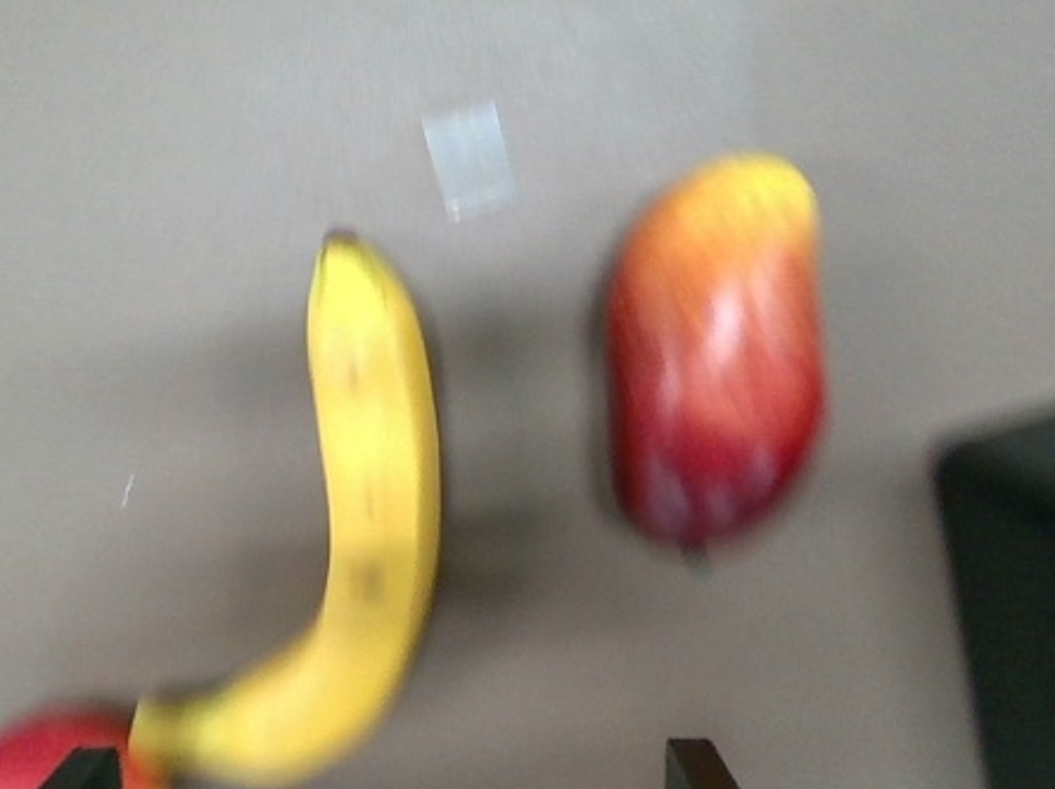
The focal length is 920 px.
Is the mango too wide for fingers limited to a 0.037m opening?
yes
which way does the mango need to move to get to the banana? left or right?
left
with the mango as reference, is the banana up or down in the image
down
